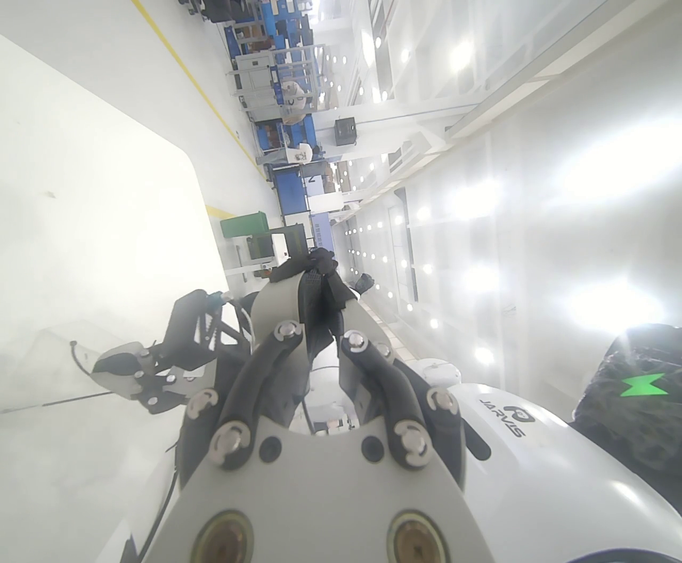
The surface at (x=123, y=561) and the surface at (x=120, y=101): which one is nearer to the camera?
The surface at (x=123, y=561) is closest.
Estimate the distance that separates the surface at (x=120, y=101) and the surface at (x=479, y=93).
Best guess: 447 cm.
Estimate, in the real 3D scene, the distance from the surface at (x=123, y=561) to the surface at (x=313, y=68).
Roughly 592 cm.
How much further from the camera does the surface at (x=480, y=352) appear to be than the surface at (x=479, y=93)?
78 cm.
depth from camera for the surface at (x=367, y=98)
The surface at (x=367, y=98) sits about 498 cm away.
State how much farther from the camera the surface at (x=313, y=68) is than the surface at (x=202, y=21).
About 123 cm further away.
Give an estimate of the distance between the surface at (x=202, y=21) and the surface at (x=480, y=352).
That's roughly 664 cm.
